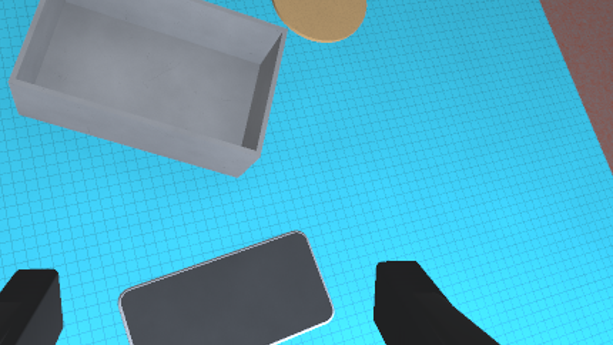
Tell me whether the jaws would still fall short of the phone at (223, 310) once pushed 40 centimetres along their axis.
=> no
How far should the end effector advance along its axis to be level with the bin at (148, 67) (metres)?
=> Roughly 0.365 metres ahead of the tips.
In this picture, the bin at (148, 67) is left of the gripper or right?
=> Left.
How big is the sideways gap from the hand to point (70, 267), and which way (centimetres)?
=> Just about 10.7 centimetres left.
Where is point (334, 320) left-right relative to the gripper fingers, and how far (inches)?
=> Estimate: 3.7 inches right.
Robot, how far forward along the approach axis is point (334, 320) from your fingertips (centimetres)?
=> Around 29.3 centimetres forward.
